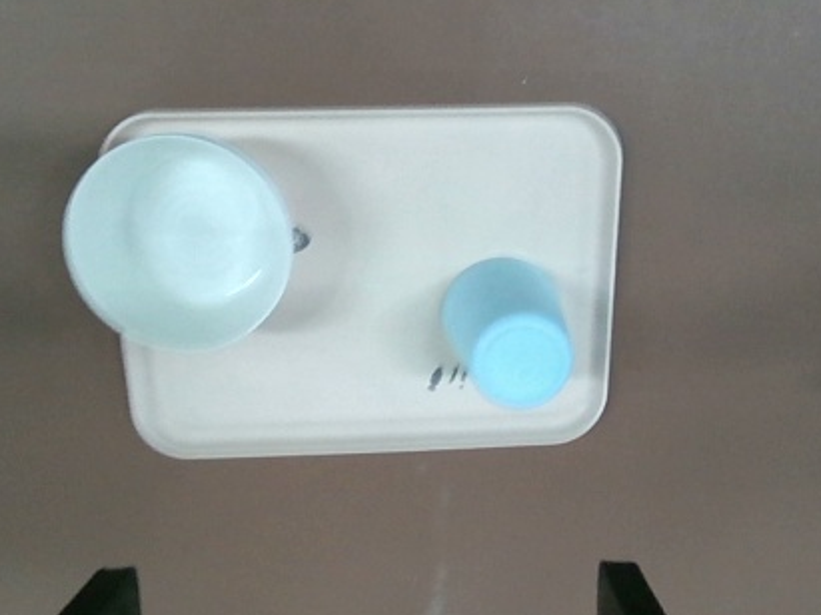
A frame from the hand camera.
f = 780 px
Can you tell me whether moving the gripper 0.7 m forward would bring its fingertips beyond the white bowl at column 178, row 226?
Yes
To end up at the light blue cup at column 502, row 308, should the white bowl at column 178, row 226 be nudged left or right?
right
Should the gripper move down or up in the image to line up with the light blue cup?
up
